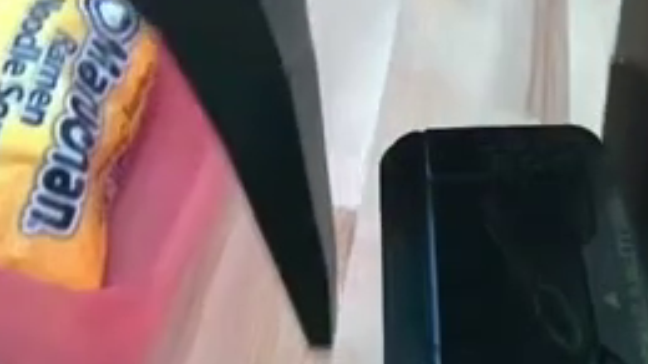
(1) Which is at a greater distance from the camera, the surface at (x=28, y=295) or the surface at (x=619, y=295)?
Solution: surface at (x=28, y=295)
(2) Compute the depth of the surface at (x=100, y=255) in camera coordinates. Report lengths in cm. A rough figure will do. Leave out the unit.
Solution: 26
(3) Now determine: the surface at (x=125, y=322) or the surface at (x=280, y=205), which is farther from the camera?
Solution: surface at (x=125, y=322)
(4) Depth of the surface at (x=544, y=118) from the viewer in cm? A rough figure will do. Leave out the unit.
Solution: 37
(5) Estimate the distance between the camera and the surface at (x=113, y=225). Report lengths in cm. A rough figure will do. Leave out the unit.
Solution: 28
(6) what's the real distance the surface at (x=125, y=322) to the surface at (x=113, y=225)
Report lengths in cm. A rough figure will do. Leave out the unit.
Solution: 8
